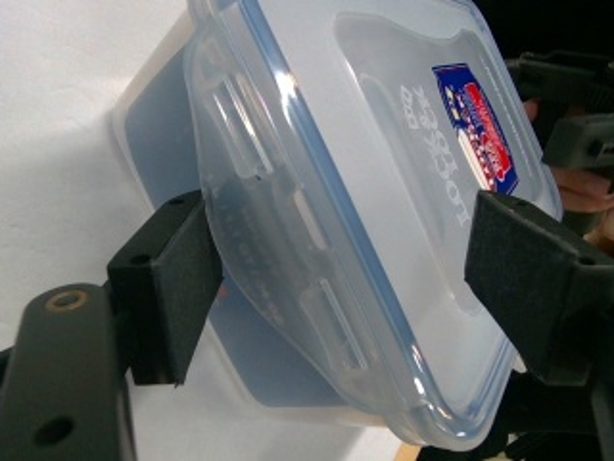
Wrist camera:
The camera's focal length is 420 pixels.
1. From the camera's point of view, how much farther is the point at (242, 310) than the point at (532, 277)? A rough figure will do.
4 centimeters
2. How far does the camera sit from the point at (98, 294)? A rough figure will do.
7 centimeters
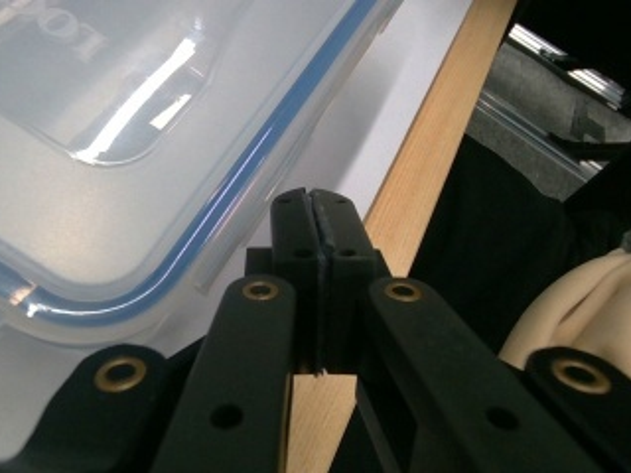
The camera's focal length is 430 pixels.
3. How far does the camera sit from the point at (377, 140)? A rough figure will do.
21 centimeters
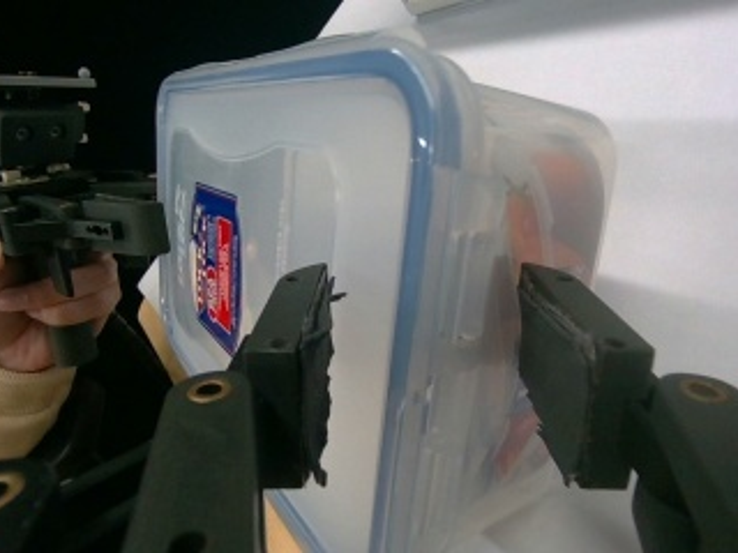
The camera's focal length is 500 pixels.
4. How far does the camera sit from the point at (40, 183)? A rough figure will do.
27 centimeters
